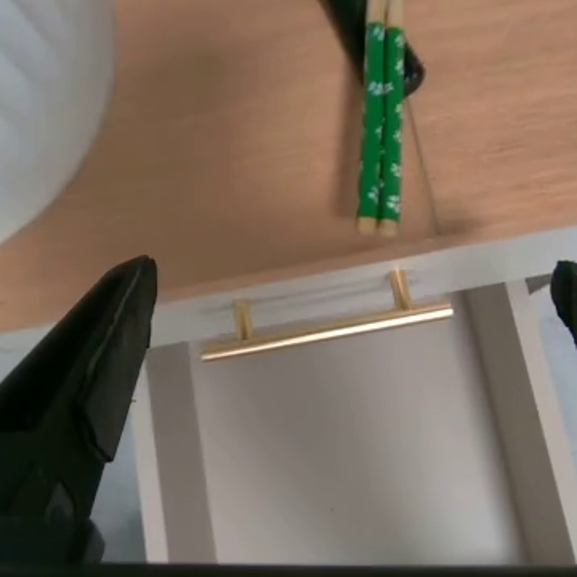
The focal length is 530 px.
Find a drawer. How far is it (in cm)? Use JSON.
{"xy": [363, 449], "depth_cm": 56.8}
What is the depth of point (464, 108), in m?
0.206
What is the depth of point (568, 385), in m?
0.890
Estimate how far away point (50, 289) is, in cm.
20.2
